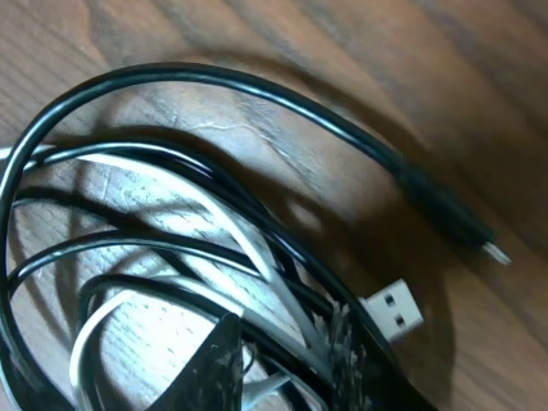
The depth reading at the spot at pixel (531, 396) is 4 inches.
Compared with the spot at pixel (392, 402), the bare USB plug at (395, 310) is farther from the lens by 2 inches.
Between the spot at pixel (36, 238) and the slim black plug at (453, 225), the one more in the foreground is the slim black plug at (453, 225).
